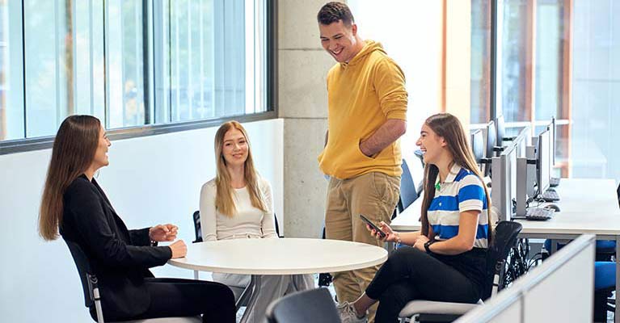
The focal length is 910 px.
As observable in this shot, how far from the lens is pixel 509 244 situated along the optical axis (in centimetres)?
370

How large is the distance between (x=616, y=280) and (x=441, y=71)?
4.14m

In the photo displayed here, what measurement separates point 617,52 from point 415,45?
1763 millimetres

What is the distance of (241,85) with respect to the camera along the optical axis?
6871 millimetres

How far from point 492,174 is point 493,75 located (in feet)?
13.2

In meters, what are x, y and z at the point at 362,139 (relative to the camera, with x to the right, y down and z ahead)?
(0.26, -0.11, 4.45)

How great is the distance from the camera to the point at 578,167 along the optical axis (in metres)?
8.07

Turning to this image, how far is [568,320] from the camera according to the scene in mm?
1862

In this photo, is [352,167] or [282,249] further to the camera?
[352,167]

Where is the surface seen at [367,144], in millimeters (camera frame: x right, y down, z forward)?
(277, -80, 4406)

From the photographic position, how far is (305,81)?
24.0 feet

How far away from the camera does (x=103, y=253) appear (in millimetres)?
3242

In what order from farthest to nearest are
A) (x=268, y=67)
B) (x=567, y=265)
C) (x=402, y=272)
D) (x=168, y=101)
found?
(x=268, y=67)
(x=168, y=101)
(x=402, y=272)
(x=567, y=265)

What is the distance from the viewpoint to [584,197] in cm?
581

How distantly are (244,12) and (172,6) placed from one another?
4.83 ft

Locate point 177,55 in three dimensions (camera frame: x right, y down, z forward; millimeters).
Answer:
(-808, -648, 5562)

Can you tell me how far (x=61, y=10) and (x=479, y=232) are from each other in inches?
85.0

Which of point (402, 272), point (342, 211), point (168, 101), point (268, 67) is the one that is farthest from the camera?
point (268, 67)

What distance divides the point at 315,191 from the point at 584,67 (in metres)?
2.67

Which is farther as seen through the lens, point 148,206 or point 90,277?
point 148,206

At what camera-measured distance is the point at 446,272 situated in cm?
378

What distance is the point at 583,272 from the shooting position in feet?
6.57

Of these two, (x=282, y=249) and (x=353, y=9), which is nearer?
(x=282, y=249)
